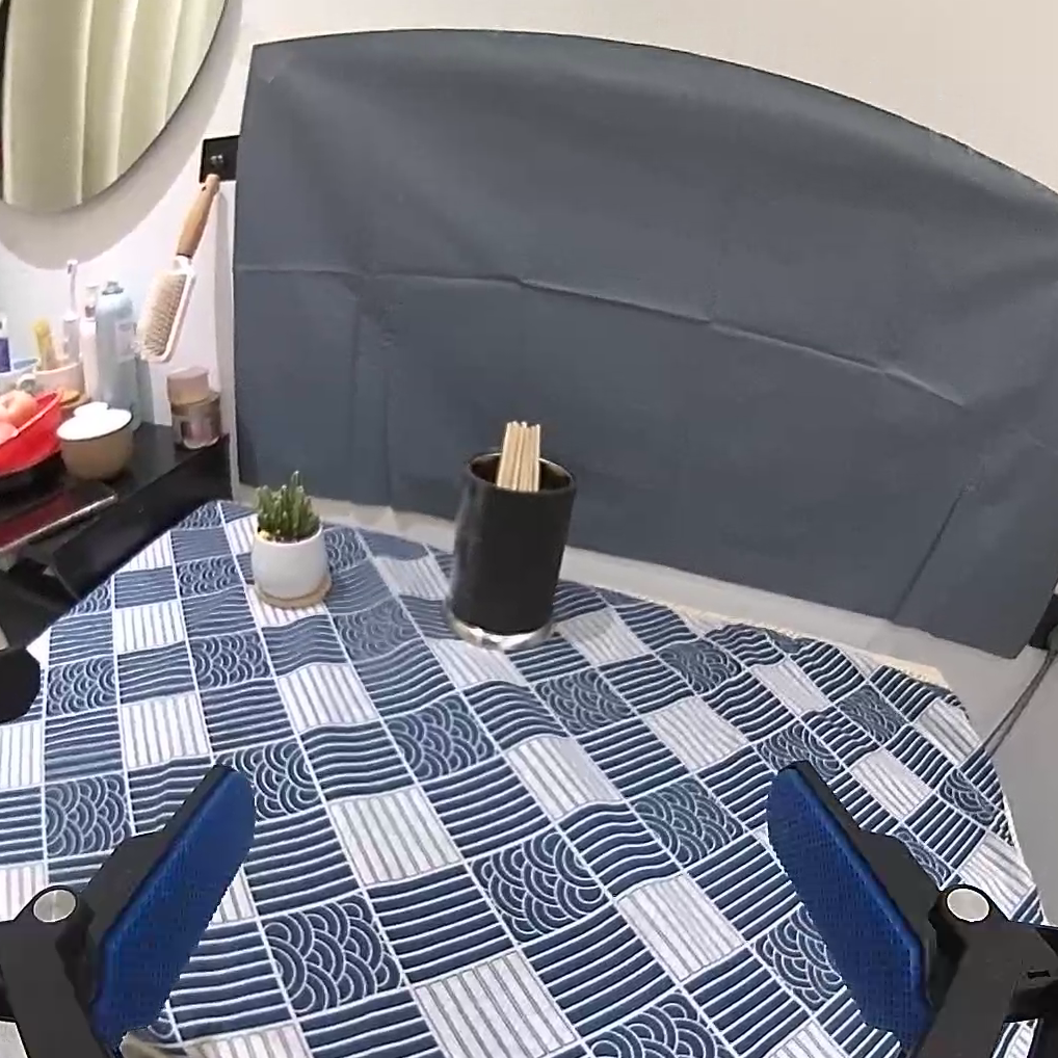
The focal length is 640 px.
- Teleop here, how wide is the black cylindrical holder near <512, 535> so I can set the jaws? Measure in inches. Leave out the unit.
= 4.0
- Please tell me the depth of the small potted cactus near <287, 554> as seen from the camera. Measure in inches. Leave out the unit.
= 23.5
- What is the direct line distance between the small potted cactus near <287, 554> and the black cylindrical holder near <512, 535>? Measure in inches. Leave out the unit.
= 8.7
